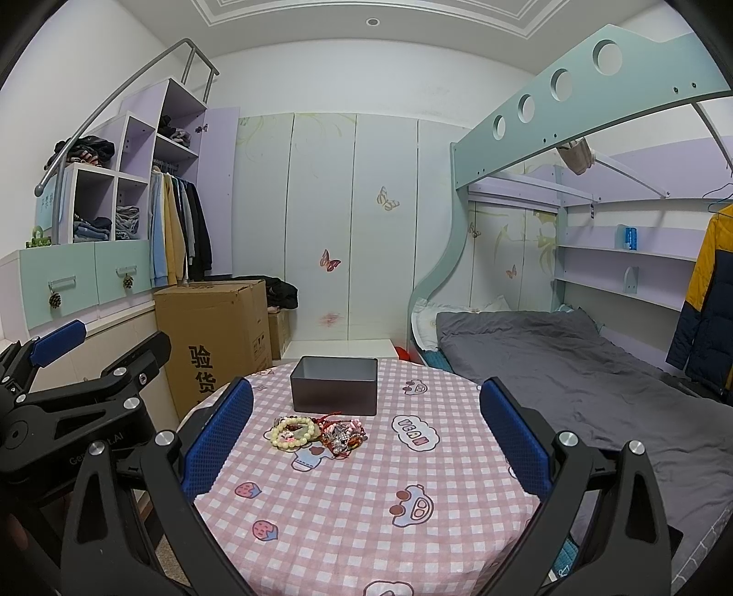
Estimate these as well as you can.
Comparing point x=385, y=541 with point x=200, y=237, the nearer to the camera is point x=385, y=541.
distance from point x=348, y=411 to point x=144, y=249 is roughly 119 cm
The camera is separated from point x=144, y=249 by 99 cm.
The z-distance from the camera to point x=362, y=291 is 172 cm.
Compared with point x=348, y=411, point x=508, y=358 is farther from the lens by 67 cm.
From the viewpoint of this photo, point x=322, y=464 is 32 cm away.
